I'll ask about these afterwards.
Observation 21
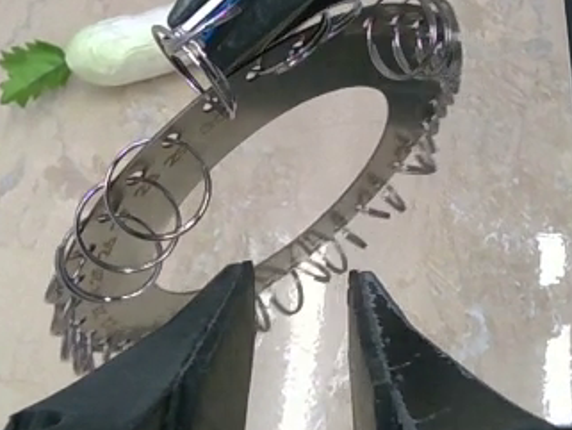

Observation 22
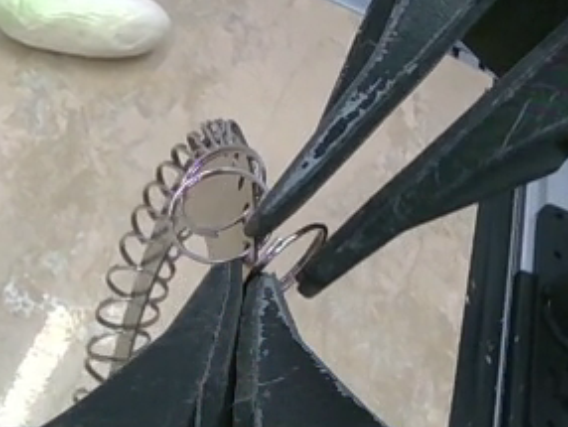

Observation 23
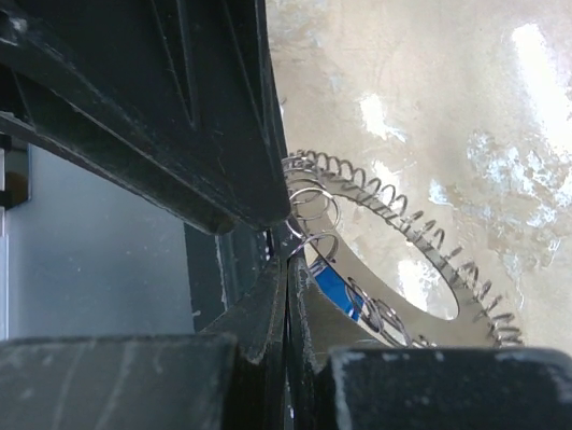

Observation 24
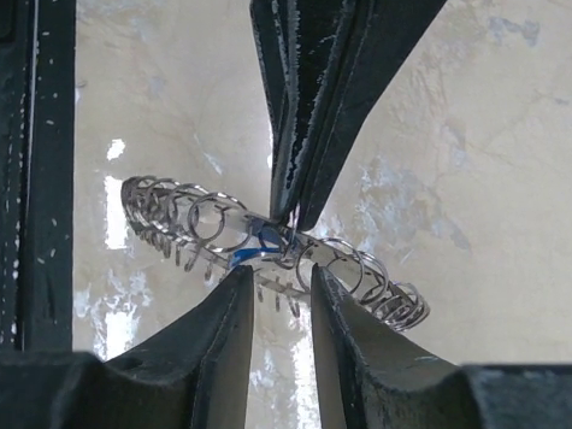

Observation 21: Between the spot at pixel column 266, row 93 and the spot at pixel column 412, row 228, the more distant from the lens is the spot at pixel column 412, row 228.
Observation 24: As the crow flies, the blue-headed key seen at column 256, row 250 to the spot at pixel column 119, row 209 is 26.7 centimetres.
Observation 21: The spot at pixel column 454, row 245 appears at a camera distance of 49.2 centimetres.
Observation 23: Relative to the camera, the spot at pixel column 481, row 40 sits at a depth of 36.9 centimetres.
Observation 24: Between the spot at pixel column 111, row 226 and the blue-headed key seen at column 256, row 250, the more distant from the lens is the spot at pixel column 111, row 226.
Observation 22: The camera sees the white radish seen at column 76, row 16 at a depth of 53.9 centimetres.
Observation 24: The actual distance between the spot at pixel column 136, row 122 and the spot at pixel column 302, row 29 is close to 33.6 centimetres.
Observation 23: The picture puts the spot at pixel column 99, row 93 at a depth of 9.1 centimetres.
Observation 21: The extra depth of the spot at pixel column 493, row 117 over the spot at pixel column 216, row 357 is 43.1 centimetres.
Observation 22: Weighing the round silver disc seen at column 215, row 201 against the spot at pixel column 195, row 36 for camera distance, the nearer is the round silver disc seen at column 215, row 201.
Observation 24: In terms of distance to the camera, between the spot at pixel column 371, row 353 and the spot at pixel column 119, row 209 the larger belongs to the spot at pixel column 119, row 209.
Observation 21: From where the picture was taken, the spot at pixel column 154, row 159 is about 15.8 centimetres away.
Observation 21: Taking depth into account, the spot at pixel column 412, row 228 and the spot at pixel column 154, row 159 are 36.5 centimetres apart.
